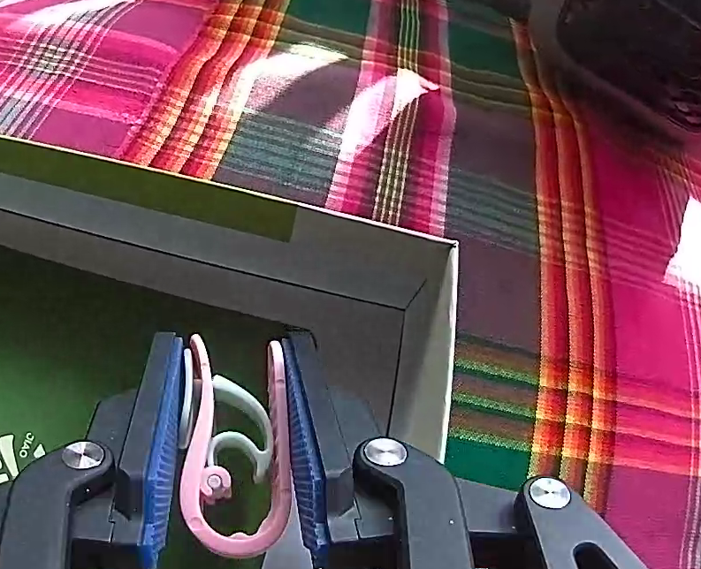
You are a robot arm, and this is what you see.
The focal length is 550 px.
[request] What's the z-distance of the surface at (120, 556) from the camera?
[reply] The depth is 0.063 m.
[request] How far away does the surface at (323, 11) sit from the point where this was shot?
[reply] Around 0.224 m.
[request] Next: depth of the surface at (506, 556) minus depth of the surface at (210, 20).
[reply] Depth difference is -0.130 m.
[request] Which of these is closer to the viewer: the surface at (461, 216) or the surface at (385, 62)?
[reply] I'd say the surface at (461, 216).
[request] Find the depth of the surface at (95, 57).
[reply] Its depth is about 0.177 m.
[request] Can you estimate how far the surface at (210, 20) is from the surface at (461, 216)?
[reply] Best guess: 0.131 m.
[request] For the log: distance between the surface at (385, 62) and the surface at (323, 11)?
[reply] They're about 0.043 m apart.
